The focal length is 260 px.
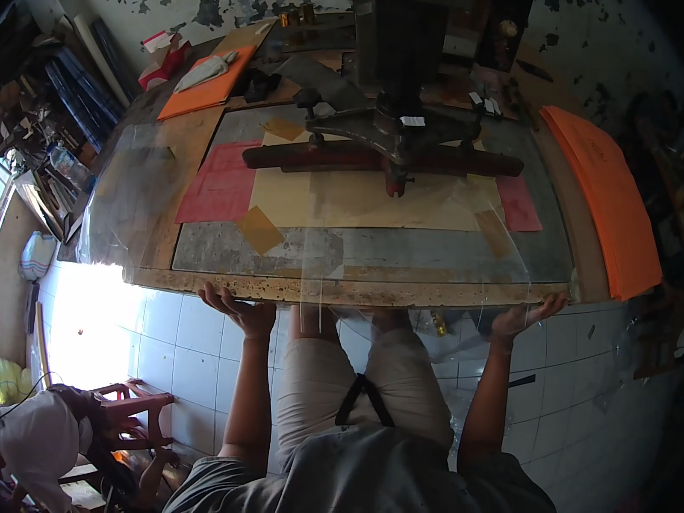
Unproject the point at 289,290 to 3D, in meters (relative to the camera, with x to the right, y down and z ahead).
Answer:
(-0.075, 0.050, 0.377)

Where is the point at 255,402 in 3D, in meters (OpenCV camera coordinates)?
(-0.159, 0.278, 0.424)

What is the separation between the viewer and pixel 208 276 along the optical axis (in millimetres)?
387

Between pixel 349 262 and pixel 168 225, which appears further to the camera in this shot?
pixel 168 225

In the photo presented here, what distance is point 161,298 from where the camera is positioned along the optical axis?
1.301 m

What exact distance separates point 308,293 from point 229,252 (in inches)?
5.78

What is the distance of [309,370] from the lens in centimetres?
54.4

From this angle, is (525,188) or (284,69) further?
(525,188)

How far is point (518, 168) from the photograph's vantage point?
0.381 m

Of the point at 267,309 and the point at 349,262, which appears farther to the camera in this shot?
the point at 267,309

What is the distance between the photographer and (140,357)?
1.143 metres

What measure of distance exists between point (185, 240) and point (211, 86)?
47.1 cm

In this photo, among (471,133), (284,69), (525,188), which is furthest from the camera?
(525,188)

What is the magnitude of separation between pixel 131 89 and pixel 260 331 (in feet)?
6.992

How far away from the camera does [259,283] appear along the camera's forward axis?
14.99 inches

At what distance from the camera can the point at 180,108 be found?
0.533 metres

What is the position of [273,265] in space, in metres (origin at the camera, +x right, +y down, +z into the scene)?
(-0.104, 0.014, 0.388)

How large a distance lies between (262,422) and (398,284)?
1.187ft

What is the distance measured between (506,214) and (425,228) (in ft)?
0.539

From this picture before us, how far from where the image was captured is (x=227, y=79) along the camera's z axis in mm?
555

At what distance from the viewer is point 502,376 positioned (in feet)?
1.392

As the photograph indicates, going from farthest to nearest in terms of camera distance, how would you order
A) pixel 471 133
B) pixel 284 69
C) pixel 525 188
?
pixel 525 188, pixel 284 69, pixel 471 133

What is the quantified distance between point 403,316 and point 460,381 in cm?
67.1
